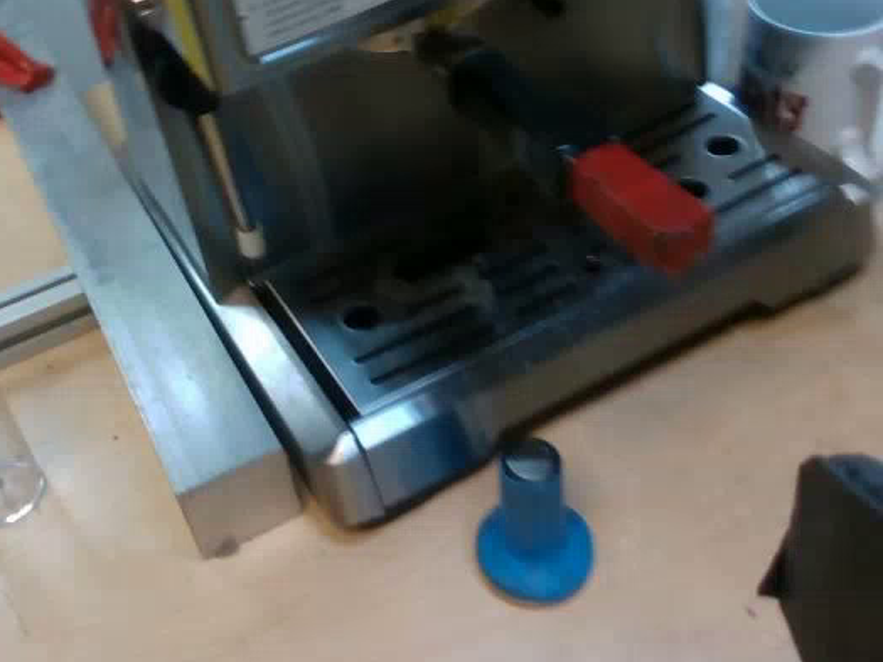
A gripper closing on the round blue tamper needs an opening of about 1.7 inches.
Of the holder and the drip tray, the camera is farther from the drip tray.
